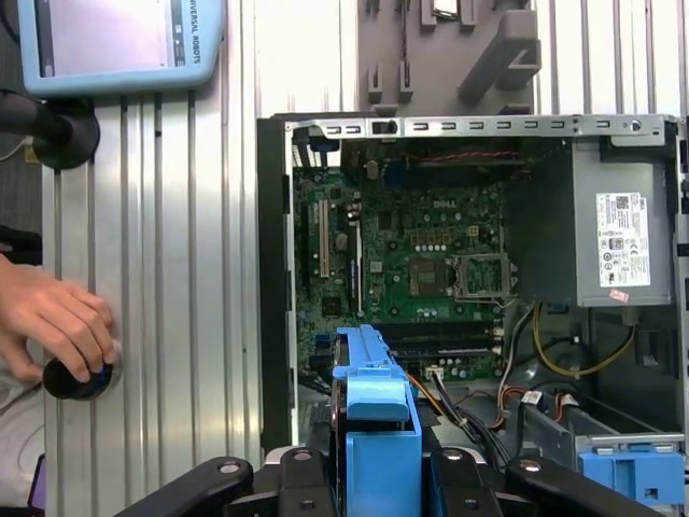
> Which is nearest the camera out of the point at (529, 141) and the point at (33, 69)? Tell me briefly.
Should be the point at (529, 141).
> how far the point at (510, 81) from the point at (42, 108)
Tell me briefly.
Approximately 52.2 centimetres.
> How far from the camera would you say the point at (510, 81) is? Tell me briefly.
Around 49.4 centimetres.
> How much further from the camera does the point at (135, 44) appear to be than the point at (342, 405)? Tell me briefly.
About 34.6 centimetres further away.
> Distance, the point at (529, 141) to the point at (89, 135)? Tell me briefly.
Around 47.8 centimetres.
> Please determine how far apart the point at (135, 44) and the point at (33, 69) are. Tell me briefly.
Just about 11.7 centimetres.
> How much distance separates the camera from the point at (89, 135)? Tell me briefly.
Its depth is about 49.9 centimetres.
